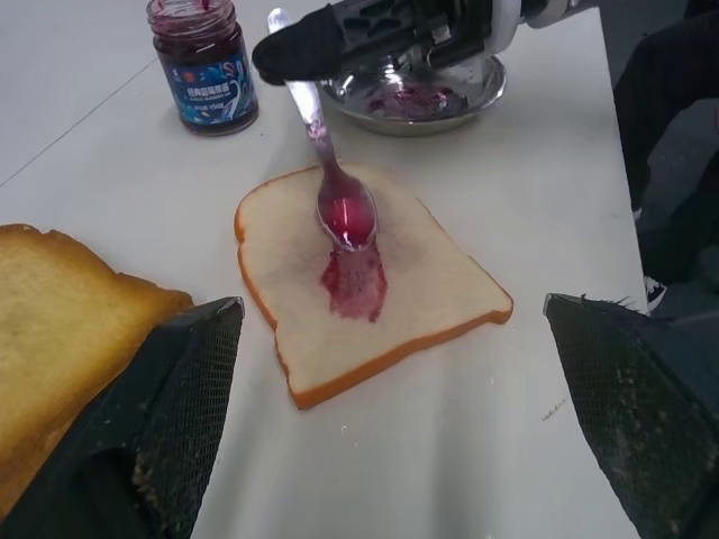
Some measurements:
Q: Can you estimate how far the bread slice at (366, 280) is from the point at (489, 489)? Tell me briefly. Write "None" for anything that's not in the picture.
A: Around 10.3cm.
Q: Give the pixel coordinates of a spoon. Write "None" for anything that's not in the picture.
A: (333, 180)
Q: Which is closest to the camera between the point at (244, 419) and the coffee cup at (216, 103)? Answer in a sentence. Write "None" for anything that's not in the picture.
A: None
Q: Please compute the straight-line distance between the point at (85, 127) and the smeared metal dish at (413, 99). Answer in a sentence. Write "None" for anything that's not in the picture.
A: It comes to 24.4cm.
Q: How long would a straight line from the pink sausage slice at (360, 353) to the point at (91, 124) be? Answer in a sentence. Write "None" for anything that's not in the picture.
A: None
